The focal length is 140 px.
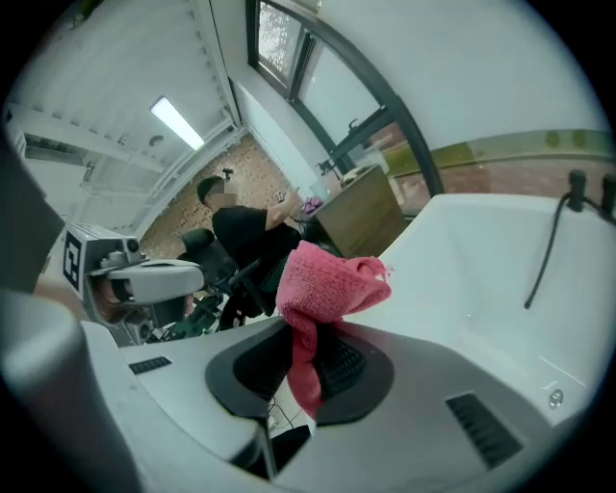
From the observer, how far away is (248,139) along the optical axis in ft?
6.515

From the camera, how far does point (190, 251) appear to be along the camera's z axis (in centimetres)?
76.1

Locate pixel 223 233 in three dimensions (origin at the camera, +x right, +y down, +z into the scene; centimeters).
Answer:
(-45.1, -7.1, 71.2)

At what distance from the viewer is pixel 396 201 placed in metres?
0.639

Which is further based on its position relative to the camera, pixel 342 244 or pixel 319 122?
pixel 319 122

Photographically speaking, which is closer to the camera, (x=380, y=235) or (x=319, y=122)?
(x=380, y=235)

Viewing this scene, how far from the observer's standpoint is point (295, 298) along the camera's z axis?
83 millimetres

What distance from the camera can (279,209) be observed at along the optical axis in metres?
0.778

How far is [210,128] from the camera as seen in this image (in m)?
1.623

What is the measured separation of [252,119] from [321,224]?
197.0cm

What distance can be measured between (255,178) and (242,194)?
1.166 ft

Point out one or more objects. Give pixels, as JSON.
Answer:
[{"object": "pink cloth", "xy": [326, 282]}]

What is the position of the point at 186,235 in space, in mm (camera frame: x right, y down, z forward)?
(-798, -74, 786)

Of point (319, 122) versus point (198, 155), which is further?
point (198, 155)

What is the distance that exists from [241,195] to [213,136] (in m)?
1.072

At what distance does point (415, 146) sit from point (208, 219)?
9.161ft

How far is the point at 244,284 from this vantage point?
0.717m

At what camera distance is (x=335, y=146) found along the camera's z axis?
118.0 cm
